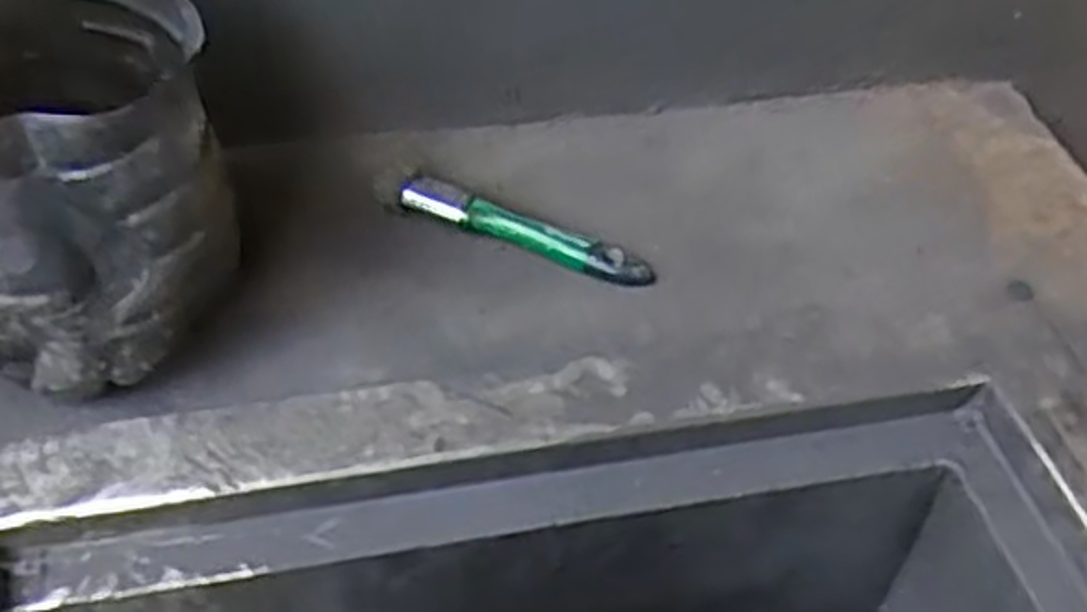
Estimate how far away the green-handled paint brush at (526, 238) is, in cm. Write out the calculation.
Edge pixels: (401, 186), (656, 278)
Actual size across the line of sight ≈ 14.7 cm
Size in pixels = √((656 − 401)² + (278 − 186)²) = 271 px
Focal length ≈ 1090 px
Distance from the camera = focal length × actual size ÷ size in pixels = 1090 × 14.7 ÷ 271 = 59.1 cm
